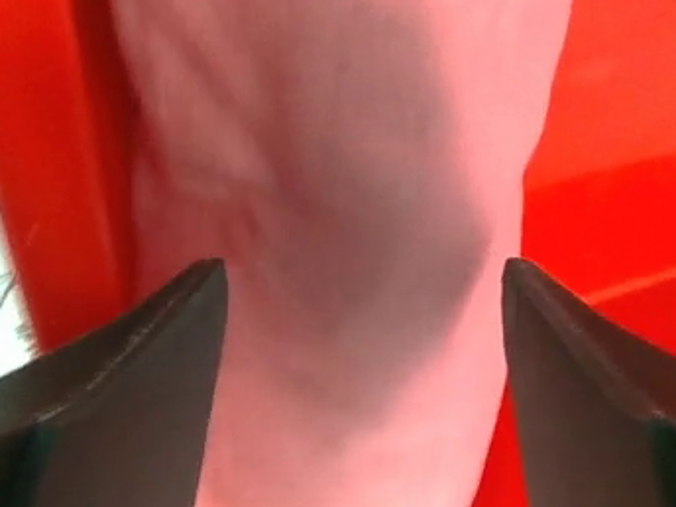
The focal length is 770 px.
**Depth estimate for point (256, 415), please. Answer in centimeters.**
17.5

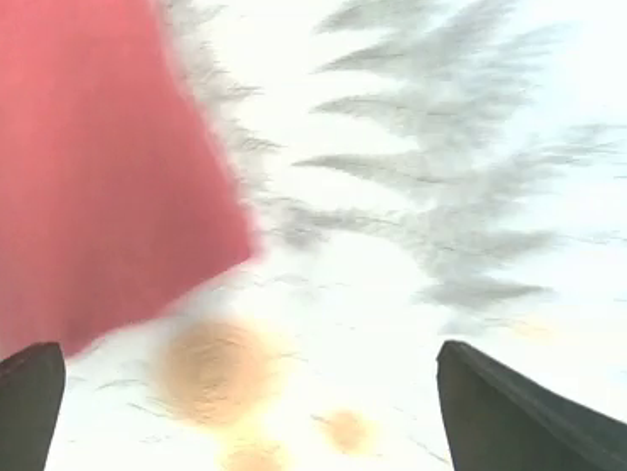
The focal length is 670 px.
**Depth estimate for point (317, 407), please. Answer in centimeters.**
25.9

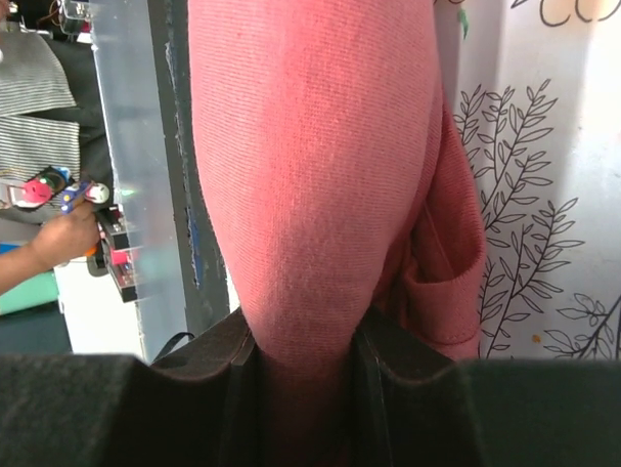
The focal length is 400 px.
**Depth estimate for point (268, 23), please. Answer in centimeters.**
7.3

